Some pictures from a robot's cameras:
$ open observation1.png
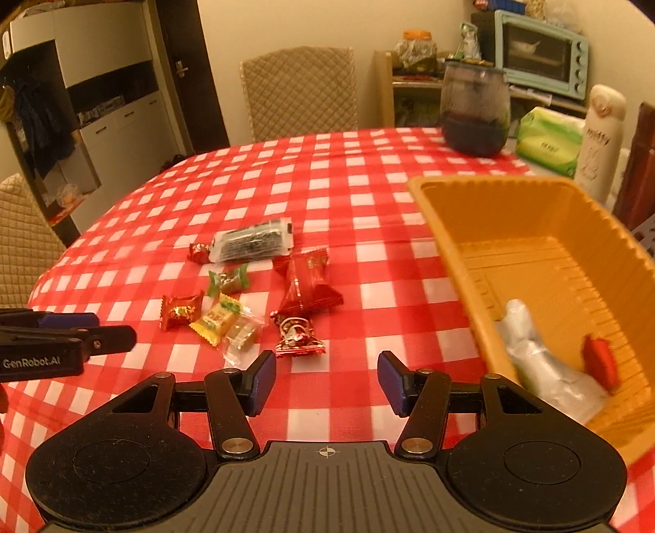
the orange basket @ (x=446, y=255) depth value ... 7 inches
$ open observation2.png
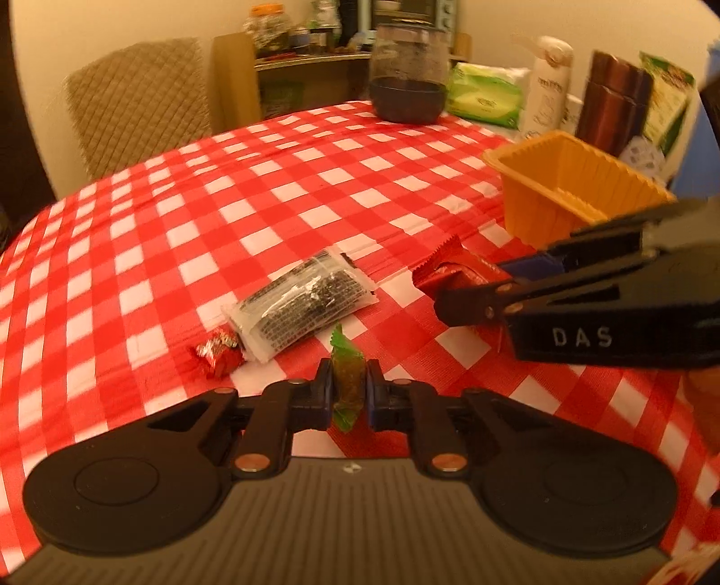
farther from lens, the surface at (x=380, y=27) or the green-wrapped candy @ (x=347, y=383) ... The surface at (x=380, y=27)
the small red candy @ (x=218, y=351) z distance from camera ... 6 inches
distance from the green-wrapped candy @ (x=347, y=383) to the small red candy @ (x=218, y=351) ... 3 inches
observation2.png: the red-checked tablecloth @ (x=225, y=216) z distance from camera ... 11 inches
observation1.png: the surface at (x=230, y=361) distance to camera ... 9 inches
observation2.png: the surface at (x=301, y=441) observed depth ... 6 inches
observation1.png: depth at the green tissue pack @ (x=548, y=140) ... 15 inches
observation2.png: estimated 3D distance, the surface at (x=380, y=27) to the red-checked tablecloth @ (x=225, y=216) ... 14 inches
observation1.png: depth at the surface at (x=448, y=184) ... 10 inches
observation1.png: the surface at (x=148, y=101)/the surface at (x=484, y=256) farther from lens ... The surface at (x=148, y=101)
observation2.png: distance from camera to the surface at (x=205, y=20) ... 31 inches
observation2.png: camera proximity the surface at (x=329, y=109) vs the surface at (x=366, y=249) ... The surface at (x=366, y=249)
